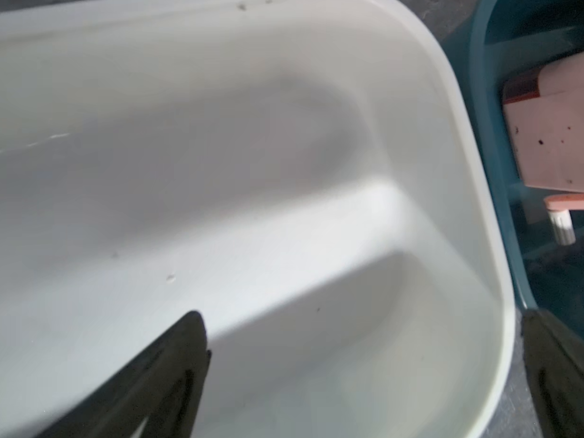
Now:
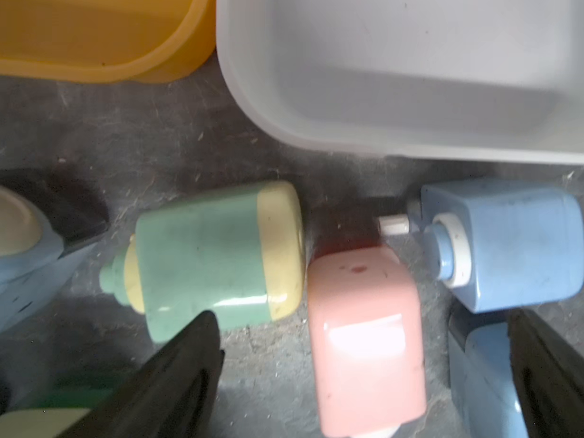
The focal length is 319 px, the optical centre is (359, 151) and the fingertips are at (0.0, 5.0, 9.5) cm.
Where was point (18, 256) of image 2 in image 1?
out of view
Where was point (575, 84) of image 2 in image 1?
[417, 242]
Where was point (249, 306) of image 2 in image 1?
out of view
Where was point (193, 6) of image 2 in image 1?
out of view
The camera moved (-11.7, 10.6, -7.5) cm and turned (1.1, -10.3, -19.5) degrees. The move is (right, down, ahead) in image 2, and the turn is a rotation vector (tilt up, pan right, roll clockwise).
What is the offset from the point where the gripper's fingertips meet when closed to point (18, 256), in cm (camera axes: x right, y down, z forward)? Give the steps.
Match in image 1: out of view, so can't triangulate
Depth by eye ≈ 13.3 cm
Right of the camera ≈ -14.3 cm
Down from the camera ≈ 4.1 cm
From the fingertips = (right, down, depth) - fingertips = (-14.3, 4.1, 13.3) - (0.0, 5.0, 9.5) = (-14.3, -0.9, 3.8) cm
Between the fingers? no
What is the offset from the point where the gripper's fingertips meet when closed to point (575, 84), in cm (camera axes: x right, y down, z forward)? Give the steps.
Match in image 1: (417, 242)
Lens distortion: small
With the camera's turn undone = (417, 242) rotated by (-1.1, 10.3, 19.5) degrees = (441, 277)
Disparity in y = 277 - 84 = 193 px
Pixels from centre = 277 - 151 = 126 px
Depth = (focal length × move down - pixels from centre × move ahead) / disparity = (319 × 10.6 - 126 × (-7.5)) / 193 = (3381.4 - (-945)) / 193 = 4326.4 / 193 = 22.4 cm
Right of the camera ≈ 15.1 cm
Down from the camera ≈ -4.4 cm
From the fingertips = (right, down, depth) - fingertips = (15.1, -4.4, 22.4) - (0.0, 5.0, 9.5) = (15.1, -9.4, 12.9) cm
Between the fingers? no
